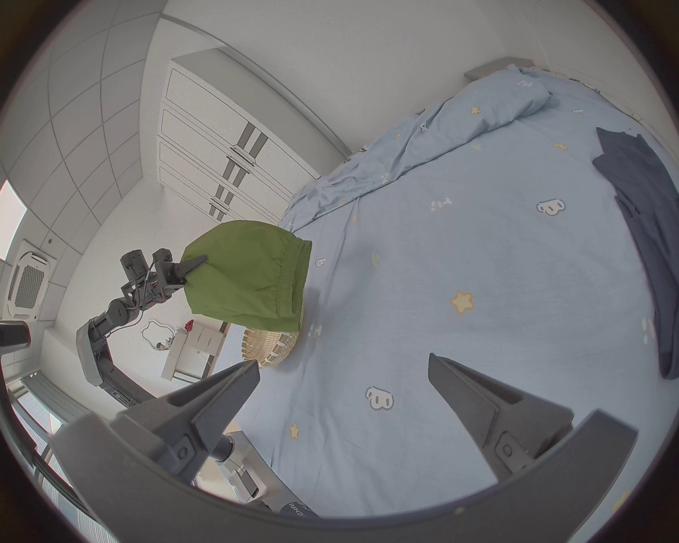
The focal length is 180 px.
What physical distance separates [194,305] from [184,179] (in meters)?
2.099

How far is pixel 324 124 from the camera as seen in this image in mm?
1321

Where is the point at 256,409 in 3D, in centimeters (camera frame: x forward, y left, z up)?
(44.2, 24.7, -41.3)

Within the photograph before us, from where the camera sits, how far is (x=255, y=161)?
1.227 m

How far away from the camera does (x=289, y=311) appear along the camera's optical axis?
35.6cm

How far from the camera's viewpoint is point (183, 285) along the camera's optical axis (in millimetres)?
304

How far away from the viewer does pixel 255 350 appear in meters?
0.540

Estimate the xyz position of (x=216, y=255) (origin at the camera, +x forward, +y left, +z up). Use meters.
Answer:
(0.325, 0.244, 0.033)

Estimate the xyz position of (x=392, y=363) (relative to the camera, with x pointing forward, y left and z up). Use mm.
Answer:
(274, -87, -150)

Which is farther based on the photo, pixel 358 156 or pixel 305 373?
pixel 358 156

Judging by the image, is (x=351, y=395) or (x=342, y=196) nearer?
(x=351, y=395)

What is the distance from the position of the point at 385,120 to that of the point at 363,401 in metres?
1.729

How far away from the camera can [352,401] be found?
28.0cm

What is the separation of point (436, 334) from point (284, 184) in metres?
1.529

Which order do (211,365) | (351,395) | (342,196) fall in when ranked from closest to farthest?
1. (351,395)
2. (342,196)
3. (211,365)

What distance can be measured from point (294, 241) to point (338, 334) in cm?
22.3

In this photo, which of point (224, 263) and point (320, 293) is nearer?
point (224, 263)

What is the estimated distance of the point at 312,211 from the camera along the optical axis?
0.876 metres

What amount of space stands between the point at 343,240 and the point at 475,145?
49.4 centimetres

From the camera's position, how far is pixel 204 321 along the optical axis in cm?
259.7

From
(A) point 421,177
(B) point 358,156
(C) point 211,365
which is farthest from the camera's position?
(C) point 211,365

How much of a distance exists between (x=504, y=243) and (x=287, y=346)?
490 mm

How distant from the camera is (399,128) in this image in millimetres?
606
